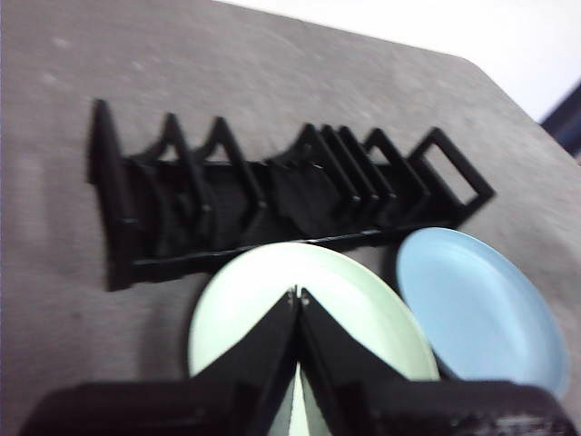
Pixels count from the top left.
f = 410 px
Query: By how much should the gripper move forward to bring its tips level with the blue plate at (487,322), in centimeters? Round it. Return JSON.
Result: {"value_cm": 26}
Query: What planar move lines the claw up with the blue plate, no forward motion, in centimeters? Round it. Return JSON. Count right and down as positive.
Result: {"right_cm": 20, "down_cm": 19}
